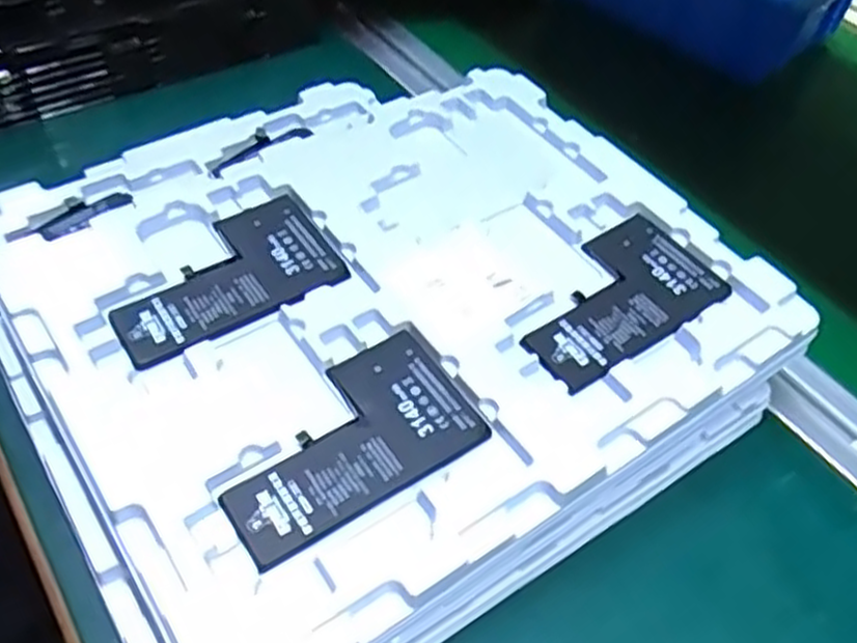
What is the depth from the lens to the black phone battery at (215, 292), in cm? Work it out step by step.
Edges: (111, 326), (321, 233)
Physical size parallel to the image plane ≈ 9.7 cm
Apparent size = √((321 − 111)² + (326 − 233)²) = 230 px
Focal length ≈ 800 px
Depth = focal length × physical size / apparent size = 800 × 9.7 / 230 = 33.7 cm
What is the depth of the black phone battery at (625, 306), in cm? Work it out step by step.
Edges: (530, 353), (686, 249)
Physical size parallel to the image plane ≈ 8.0 cm
Apparent size = √((686 − 530)² + (353 − 249)²) = 187 px
Depth = focal length × physical size / apparent size = 800 × 8.0 / 187 = 34.2 cm
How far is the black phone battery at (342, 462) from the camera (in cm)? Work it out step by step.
Edges: (224, 512), (449, 378)
Physical size parallel to the image plane ≈ 9.5 cm
Apparent size = √((449 − 224)² + (512 − 378)²) = 262 px
Depth = focal length × physical size / apparent size = 800 × 9.5 / 262 = 29.0 cm
